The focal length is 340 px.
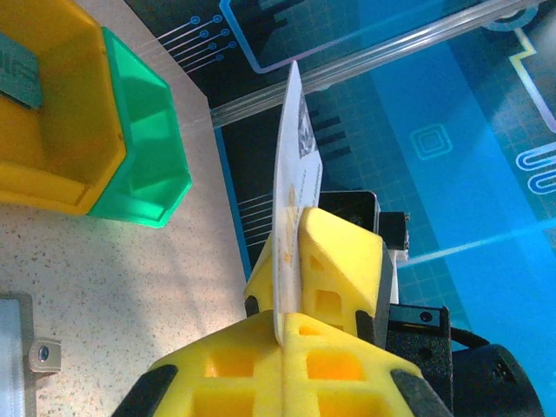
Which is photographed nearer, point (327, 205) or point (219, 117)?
point (327, 205)

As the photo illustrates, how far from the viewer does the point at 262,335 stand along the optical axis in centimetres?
7.6

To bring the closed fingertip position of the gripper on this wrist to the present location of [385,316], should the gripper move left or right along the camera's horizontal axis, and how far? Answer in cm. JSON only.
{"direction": "right", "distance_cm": 4.0}

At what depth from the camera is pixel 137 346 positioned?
34.9 centimetres

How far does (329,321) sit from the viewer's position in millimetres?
119

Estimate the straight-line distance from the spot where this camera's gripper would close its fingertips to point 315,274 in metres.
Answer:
0.029

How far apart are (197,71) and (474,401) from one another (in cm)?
78.7

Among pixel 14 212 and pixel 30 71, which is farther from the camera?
pixel 30 71

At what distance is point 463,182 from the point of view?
28.68 inches

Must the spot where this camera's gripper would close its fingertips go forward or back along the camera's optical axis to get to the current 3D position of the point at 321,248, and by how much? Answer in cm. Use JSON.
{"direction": "forward", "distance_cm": 2.2}

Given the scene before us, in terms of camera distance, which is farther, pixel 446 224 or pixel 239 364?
pixel 446 224

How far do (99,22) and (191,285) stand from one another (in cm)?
40.0

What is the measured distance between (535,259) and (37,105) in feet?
2.713

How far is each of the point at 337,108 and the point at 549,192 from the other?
0.490 meters

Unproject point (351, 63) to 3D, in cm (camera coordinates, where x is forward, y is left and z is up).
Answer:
(85.2, -18.6, 36.5)

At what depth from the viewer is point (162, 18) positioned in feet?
2.079

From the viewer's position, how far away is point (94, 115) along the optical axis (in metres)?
0.303

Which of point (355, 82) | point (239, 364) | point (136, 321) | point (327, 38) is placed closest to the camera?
point (239, 364)

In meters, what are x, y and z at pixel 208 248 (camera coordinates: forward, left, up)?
(0.593, 0.121, -0.072)

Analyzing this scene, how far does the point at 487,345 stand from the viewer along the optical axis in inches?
8.41

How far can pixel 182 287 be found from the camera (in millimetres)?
471

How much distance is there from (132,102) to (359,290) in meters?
0.401

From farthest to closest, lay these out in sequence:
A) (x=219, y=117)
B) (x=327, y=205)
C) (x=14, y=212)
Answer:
(x=219, y=117) → (x=14, y=212) → (x=327, y=205)

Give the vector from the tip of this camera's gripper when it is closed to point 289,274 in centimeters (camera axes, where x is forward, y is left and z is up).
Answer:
(0.6, -0.2, 1.5)

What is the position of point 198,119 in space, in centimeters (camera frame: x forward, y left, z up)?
(75.5, 17.7, 19.8)

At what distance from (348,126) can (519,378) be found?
71.6 centimetres

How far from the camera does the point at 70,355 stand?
0.894 feet
